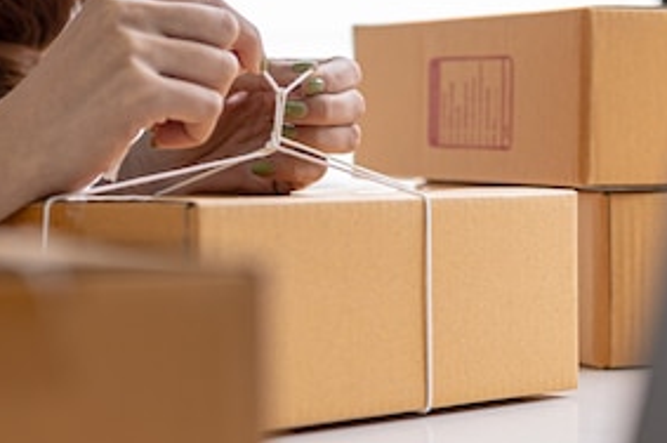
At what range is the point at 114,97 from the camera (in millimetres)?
952

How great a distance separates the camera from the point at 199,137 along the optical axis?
0.98 metres

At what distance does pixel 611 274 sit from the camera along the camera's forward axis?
3.77 ft

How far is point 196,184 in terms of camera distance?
96cm

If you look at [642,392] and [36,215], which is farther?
[36,215]

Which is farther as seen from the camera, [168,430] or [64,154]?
[64,154]

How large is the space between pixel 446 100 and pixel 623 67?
0.50ft

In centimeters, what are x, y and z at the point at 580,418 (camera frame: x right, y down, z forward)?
(12, 10, 89)

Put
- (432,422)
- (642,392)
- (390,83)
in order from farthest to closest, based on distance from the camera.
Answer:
(390,83)
(432,422)
(642,392)

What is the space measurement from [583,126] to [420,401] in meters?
0.32

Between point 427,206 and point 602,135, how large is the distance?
30cm

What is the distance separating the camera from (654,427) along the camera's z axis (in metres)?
0.36

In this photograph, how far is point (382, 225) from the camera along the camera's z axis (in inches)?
33.9

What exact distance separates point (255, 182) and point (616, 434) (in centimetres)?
23

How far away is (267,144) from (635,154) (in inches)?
12.0

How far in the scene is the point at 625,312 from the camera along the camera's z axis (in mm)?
1134

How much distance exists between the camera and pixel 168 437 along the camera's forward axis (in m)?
0.39

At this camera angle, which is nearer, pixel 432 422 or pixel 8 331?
pixel 8 331

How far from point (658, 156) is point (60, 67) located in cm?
40

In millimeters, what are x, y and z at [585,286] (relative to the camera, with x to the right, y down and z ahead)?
(163, 42, 1148)

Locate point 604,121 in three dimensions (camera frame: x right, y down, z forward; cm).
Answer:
(17, -6, 115)

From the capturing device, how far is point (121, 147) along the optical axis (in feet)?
3.14

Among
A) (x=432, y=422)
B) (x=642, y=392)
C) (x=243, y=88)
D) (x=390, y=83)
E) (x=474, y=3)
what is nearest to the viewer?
(x=642, y=392)
